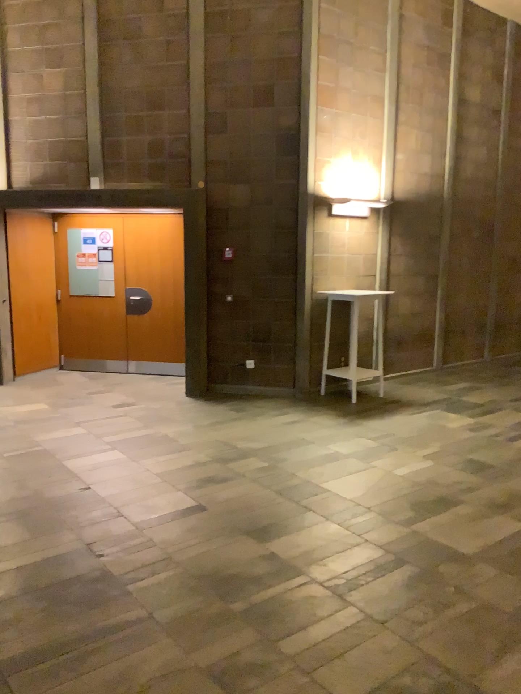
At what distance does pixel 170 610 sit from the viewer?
2480mm

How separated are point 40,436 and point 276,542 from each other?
2.60 metres

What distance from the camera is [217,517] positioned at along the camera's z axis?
3.37m

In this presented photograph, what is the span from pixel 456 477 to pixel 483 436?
1.00 meters

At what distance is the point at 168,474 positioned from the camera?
158 inches

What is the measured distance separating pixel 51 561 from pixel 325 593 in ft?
4.44

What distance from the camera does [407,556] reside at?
2963 mm

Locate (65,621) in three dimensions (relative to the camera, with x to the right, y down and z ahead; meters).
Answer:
(-0.81, 1.17, 2.40)

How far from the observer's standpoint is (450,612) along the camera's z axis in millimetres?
2496

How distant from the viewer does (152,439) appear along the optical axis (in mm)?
4773

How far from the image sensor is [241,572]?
9.14 ft

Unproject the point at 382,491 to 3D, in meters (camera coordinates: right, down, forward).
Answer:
(0.81, 1.00, 3.78)

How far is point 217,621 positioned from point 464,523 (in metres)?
1.64

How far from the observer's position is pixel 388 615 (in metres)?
2.47

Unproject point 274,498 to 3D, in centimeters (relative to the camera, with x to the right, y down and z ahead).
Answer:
(9, 101, 364)

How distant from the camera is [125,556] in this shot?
9.57ft
